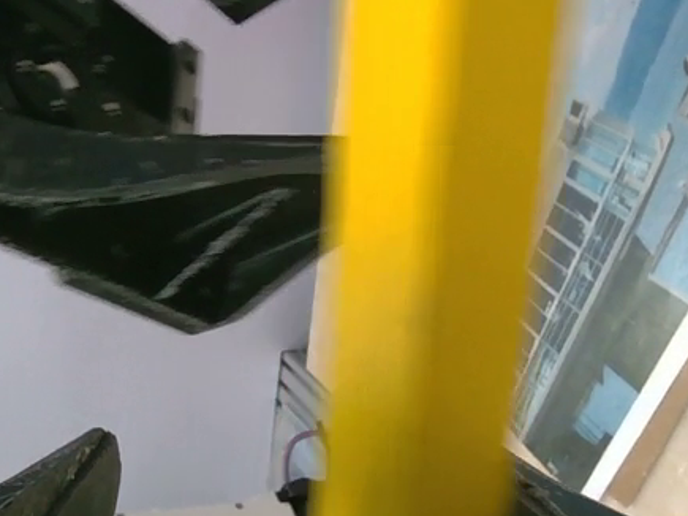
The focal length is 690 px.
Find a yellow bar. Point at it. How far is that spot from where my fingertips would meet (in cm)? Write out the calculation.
Where the fingertips would meet: at (282, 435), depth ~ 14.9 cm
Yellow bar: at (456, 18), depth ~ 8.2 cm
Forward = object depth - fingertip depth = 8.2 - 14.9 = -6.7 cm
Right of the fingertips ~ 2.3 cm
Down from the fingertips ~ -5.9 cm
Total distance = sqrt(forward**2 + right**2 + down**2) = sqrt((-6.7)**2 + 2.3**2 + (-5.9)**2) = 9.2 cm
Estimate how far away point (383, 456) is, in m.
0.099
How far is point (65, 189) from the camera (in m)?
0.139
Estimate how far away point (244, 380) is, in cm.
89.7
